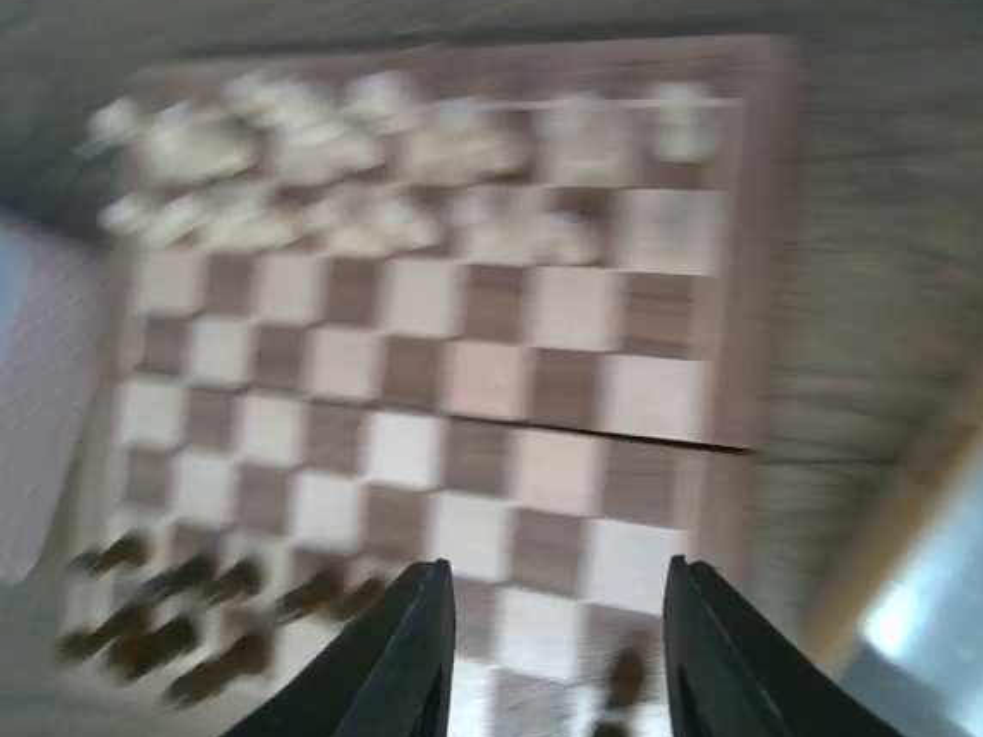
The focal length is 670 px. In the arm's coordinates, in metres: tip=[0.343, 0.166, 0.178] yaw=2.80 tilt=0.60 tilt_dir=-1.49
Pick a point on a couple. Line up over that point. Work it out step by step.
Couple: at (626, 670)
Where the gripper would land: (667, 501)
Error right in the image ≈ -0.014 m
Error up in the image ≈ -0.058 m
Image right, in the arm's axes = (cos(yaw), sin(yaw)) = (cos(2.80), sin(2.80)) = (-0.942, 0.335)
Image up, in the arm's axes = (-sin(yaw), cos(yaw)) = (-0.335, -0.942)
Move = error right × image right + error up × image up = -0.014 × (-0.942, 0.335) + (-0.058) × (-0.335, -0.942) = (0.033, 0.050) m
Goal = tip + move = (0.343, 0.166) + (0.033, 0.050) = (0.376, 0.216) m
Distance to move = √(0.033² + 0.050²) = 0.060 m
Lined up already (within 0.02 m)? 0.060 ≥ 0.02, so no
